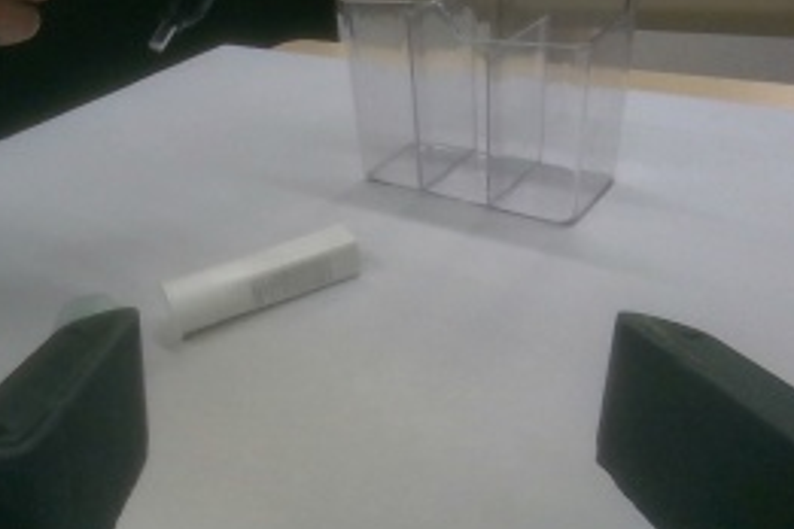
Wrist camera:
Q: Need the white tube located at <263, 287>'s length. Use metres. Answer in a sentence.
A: The real-world length of the white tube located at <263, 287> comes to approximately 0.089 m.
